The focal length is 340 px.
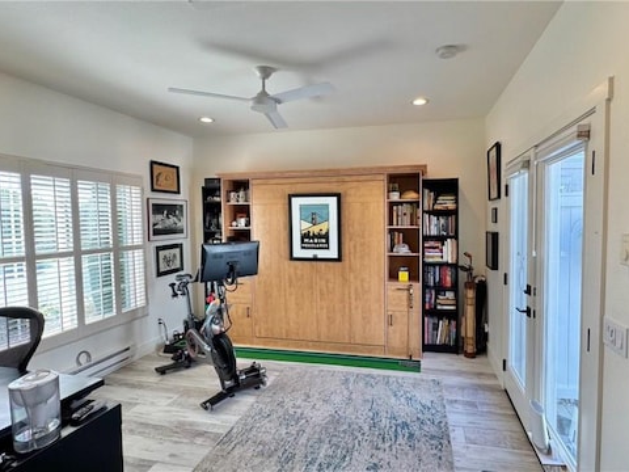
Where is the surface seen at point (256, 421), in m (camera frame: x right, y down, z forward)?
(-0.45, 1.50, 2.86)

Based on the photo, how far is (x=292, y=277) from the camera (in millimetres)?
4331

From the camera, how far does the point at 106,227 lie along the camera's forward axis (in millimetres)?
3904

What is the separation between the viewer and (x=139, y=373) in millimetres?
3875

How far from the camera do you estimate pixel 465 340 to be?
3.85 m

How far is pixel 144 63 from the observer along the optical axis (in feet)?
8.96

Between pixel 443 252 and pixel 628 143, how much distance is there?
117 inches

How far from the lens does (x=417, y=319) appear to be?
152 inches

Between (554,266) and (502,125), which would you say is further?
(502,125)

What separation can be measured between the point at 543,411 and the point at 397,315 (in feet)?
6.23

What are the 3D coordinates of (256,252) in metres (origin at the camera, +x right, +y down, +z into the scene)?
(-0.55, 0.16, 3.47)

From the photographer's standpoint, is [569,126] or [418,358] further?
[418,358]

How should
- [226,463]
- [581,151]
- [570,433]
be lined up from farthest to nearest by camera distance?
[226,463] > [570,433] > [581,151]

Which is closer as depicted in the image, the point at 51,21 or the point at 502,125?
the point at 51,21

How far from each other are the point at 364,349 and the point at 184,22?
354 centimetres

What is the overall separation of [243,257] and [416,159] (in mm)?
2469

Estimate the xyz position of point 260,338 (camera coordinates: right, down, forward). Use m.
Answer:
(-0.66, 1.31, 4.48)

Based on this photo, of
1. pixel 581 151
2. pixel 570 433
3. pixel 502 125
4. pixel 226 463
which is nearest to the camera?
pixel 581 151

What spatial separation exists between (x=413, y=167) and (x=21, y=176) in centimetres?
360

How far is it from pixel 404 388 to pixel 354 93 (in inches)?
112

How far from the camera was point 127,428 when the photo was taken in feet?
9.38

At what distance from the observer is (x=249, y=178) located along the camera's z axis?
14.7ft

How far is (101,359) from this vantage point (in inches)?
150
